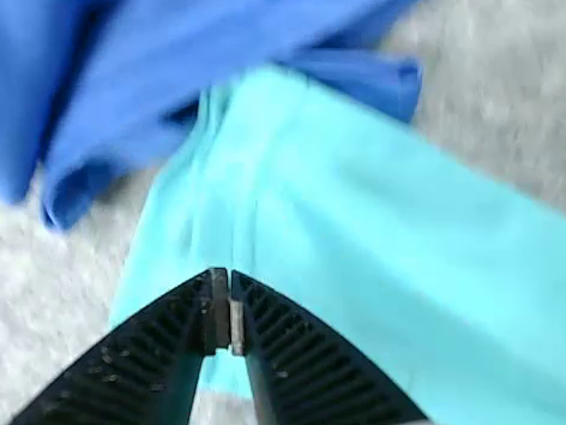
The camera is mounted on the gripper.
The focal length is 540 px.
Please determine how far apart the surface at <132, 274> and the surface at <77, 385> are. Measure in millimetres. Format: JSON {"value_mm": 82}
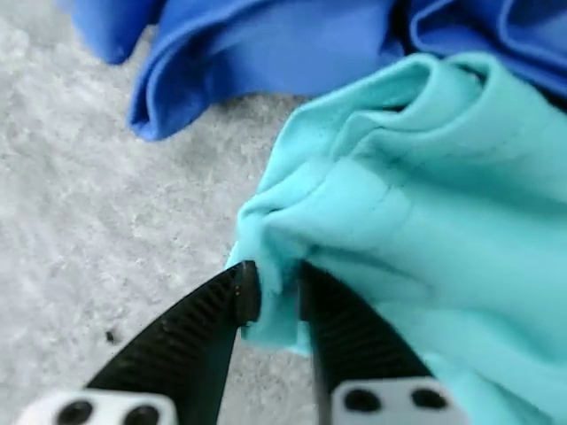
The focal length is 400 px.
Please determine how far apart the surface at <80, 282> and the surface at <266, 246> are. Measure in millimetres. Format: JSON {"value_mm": 69}
